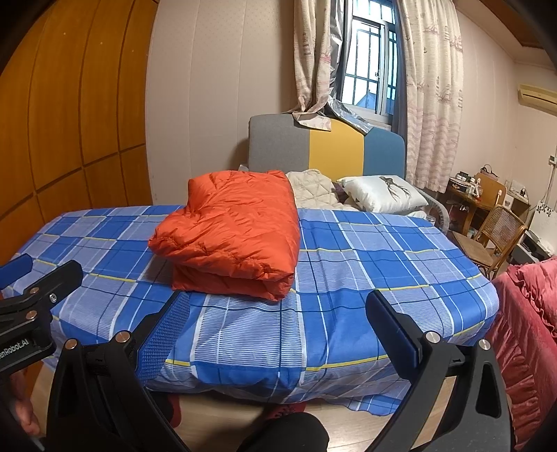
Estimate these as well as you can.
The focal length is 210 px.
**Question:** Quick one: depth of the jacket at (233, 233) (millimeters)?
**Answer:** Maybe 342 mm.

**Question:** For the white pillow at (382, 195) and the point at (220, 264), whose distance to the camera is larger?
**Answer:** Farther: the white pillow at (382, 195)

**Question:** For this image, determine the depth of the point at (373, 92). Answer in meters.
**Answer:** It's about 1.505 m away.

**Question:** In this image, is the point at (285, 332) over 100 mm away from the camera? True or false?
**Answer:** True

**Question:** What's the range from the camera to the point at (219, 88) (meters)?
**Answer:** The point at (219, 88) sits about 1.327 m away.

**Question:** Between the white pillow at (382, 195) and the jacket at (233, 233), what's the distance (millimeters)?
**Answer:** It comes to 950 mm.

